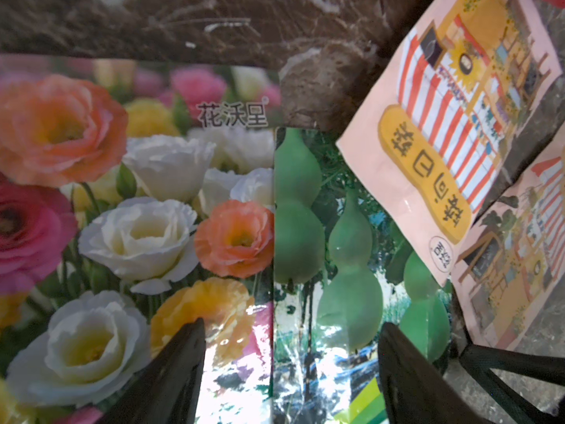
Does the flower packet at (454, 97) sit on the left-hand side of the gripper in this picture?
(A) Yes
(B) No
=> B
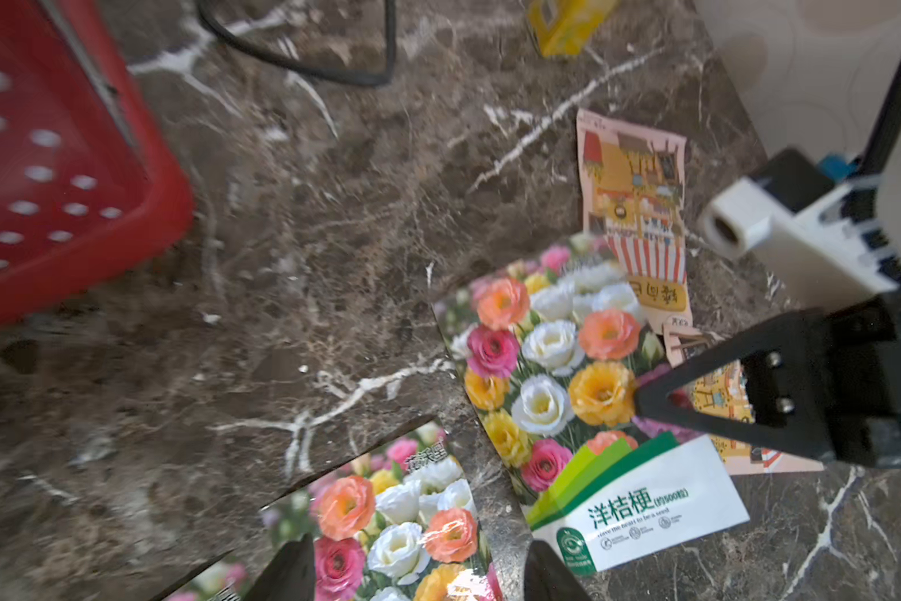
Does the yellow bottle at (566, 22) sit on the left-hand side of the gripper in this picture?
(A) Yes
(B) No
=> B
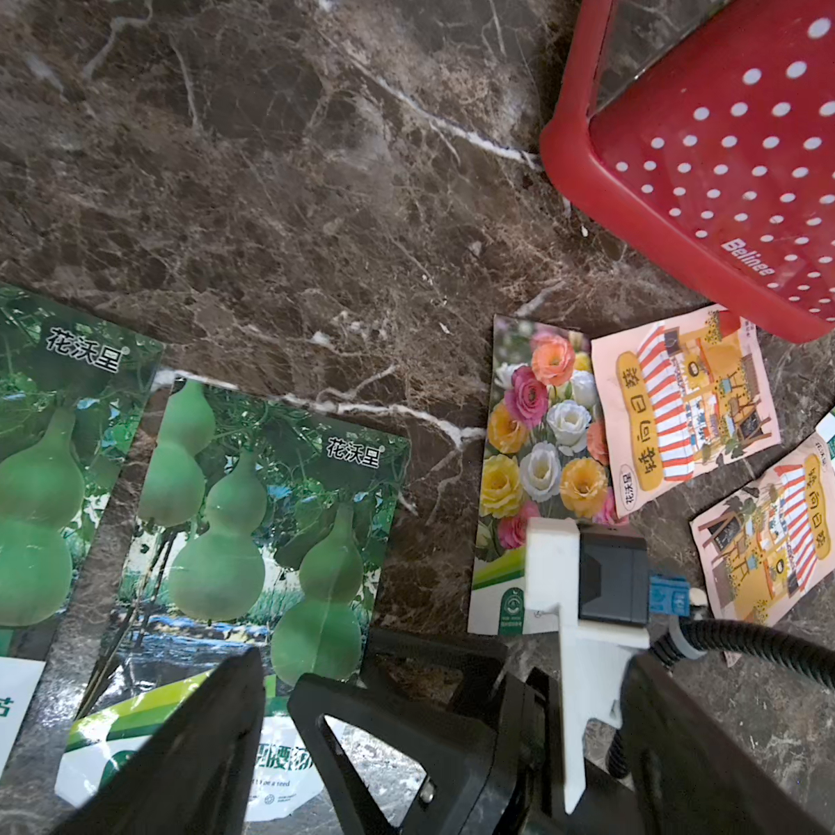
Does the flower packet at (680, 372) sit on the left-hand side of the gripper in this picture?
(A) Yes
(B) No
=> B
